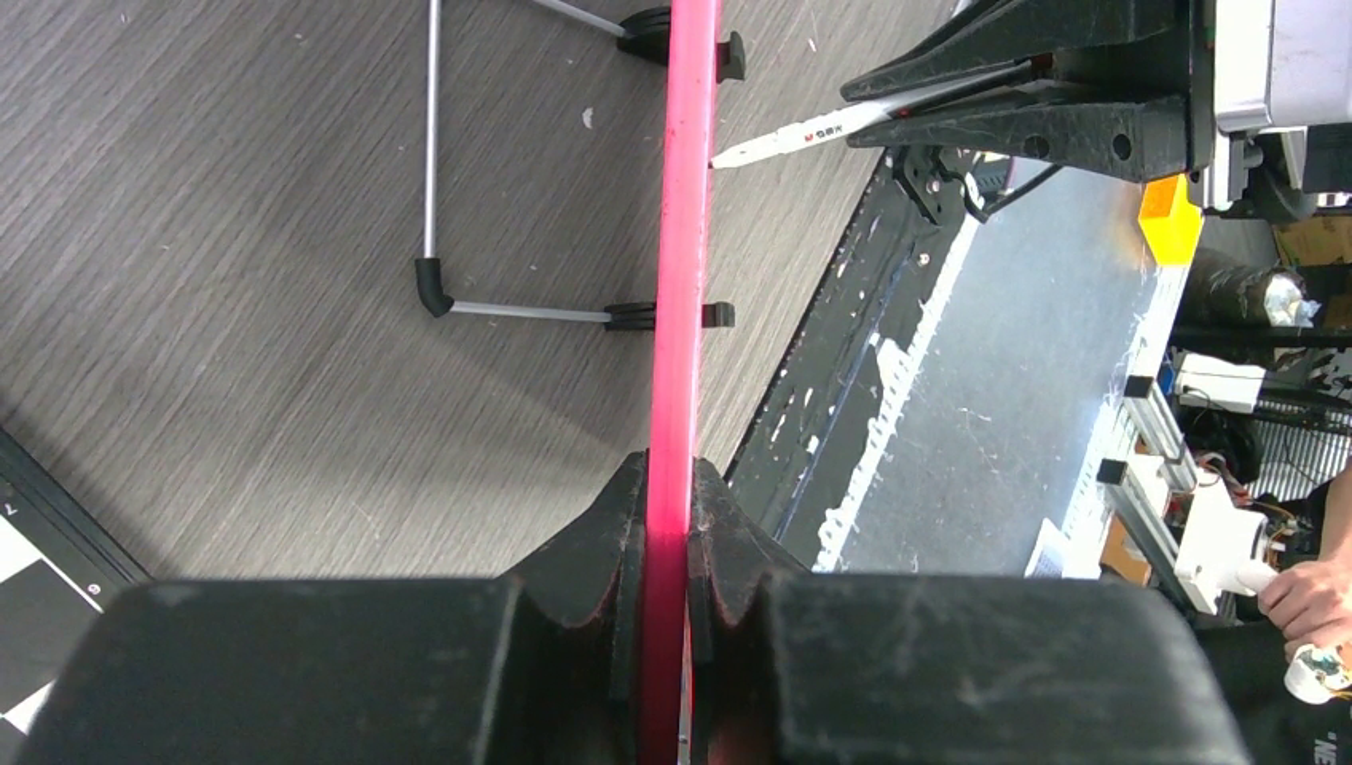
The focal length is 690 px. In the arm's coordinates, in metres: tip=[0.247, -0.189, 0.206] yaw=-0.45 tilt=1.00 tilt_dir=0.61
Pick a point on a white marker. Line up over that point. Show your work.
White marker: at (861, 115)
Spot straight below the gripper: (405, 411)
Gap right in the picture ≈ 0.129 m
Gap up in the picture ≈ 0.115 m
Picture right, in the arm's axes = (cos(yaw), sin(yaw)) = (cos(-0.45), sin(-0.45)) = (0.900, -0.435)
Picture up, in the arm's axes = (-sin(yaw), cos(yaw)) = (0.435, 0.900)
Move = gap right × picture right + gap up × picture up = 0.129 × (0.900, -0.435) + 0.115 × (0.435, 0.900) = (0.166, 0.047) m
New position = tip + move = (0.247, -0.189) + (0.166, 0.047) = (0.413, -0.142) m
Length of the move = √(0.166² + 0.047²) = 0.173 m
Lined up before the move (within 0.02 m)? 0.173 ≥ 0.02, so no
